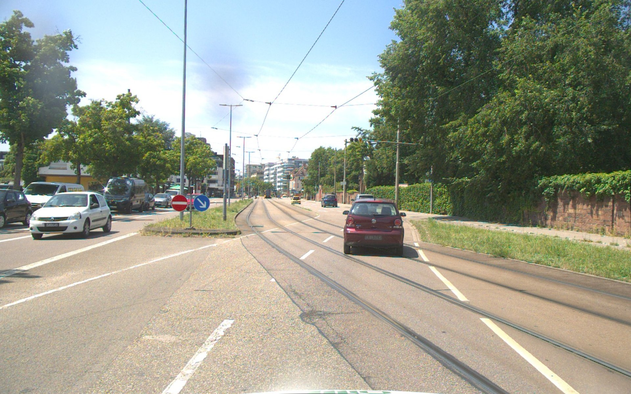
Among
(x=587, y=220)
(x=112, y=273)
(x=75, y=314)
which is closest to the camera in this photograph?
(x=75, y=314)

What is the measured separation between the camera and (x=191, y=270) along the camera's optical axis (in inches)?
412

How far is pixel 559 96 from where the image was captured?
26.9m

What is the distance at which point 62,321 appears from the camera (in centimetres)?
612

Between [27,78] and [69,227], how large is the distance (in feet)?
49.0

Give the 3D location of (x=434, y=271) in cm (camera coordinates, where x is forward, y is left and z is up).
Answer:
(1093, -236, -153)

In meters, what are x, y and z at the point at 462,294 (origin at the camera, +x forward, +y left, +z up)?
(8.44, -2.26, -1.52)

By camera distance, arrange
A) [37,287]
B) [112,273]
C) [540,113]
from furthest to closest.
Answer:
[540,113] → [112,273] → [37,287]

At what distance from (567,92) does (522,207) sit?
623 centimetres

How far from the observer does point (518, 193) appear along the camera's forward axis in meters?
29.2

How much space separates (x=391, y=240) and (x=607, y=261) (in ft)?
15.8

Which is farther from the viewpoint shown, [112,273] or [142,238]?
[142,238]

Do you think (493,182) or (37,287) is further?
(493,182)

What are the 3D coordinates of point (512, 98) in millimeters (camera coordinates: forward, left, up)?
(27580, -9975, 4695)

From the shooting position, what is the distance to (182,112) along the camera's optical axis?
22381 millimetres

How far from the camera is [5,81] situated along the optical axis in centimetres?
2798

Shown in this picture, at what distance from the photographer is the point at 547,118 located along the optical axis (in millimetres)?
27664

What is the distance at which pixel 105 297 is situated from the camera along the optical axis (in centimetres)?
759

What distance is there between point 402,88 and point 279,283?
88.0 feet

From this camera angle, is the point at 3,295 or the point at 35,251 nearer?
the point at 3,295

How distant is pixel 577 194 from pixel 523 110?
5446 mm

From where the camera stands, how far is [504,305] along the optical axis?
7.58m

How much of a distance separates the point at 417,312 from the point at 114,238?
41.0 ft
